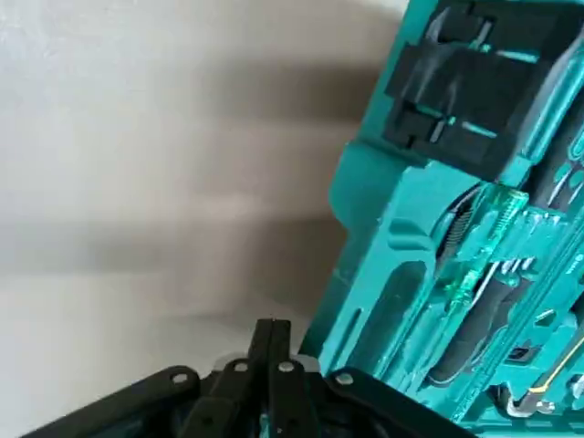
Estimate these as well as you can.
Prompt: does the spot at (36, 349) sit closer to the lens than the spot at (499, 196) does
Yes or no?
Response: no

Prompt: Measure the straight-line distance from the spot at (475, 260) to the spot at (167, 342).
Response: 0.234 metres

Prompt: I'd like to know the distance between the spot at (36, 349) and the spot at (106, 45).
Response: 0.219 metres

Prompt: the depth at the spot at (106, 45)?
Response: 0.188 metres

